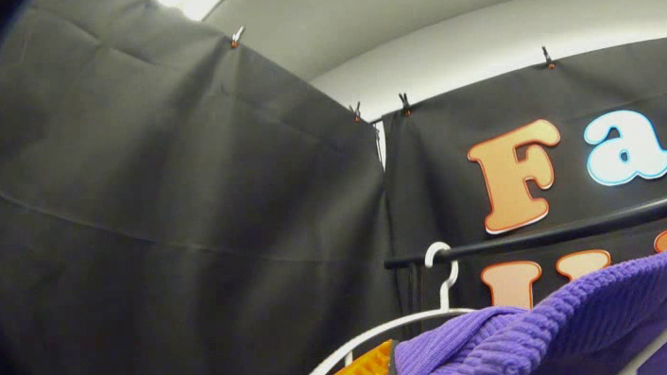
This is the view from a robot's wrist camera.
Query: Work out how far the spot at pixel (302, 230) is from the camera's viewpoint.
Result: 747 millimetres
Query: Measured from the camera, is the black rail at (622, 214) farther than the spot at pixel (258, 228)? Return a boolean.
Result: false
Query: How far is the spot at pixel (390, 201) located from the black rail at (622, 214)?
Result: 827 millimetres
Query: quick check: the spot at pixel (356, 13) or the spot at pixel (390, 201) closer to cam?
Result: the spot at pixel (390, 201)
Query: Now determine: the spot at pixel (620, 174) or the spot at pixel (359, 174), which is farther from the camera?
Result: the spot at pixel (359, 174)
